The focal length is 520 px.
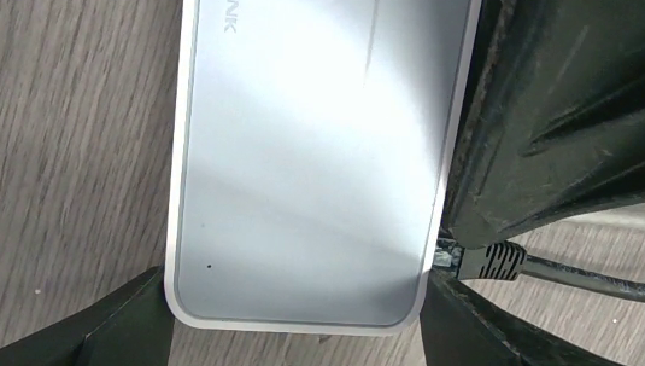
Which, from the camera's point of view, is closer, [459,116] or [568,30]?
[568,30]

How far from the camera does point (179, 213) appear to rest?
0.123 m

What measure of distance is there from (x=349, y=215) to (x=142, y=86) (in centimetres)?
6.4

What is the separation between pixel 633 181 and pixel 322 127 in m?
0.072

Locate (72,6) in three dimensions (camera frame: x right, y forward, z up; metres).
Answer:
(-0.062, 0.129, 0.044)

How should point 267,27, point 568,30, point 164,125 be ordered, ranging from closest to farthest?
point 568,30 < point 267,27 < point 164,125

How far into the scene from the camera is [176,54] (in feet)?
0.453

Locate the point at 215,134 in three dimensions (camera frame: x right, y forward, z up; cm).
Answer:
(-2.5, 12.1, 1.1)

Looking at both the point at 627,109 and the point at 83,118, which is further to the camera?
the point at 83,118

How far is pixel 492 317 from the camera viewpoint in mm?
102

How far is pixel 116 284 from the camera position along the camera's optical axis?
0.478ft

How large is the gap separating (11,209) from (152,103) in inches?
1.85

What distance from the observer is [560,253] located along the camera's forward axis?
18.2cm

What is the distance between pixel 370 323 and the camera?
5.48 inches

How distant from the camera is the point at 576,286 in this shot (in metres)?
0.186

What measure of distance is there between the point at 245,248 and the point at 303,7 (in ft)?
0.190

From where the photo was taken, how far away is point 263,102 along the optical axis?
12.2cm

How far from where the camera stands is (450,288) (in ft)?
0.401

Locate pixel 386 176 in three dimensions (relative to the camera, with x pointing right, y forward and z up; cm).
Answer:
(1.6, 13.1, 0.1)

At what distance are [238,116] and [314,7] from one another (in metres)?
0.030

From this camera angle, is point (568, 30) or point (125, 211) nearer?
point (568, 30)

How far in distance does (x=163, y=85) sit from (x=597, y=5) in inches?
3.97

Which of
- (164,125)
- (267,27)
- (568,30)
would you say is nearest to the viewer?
(568,30)
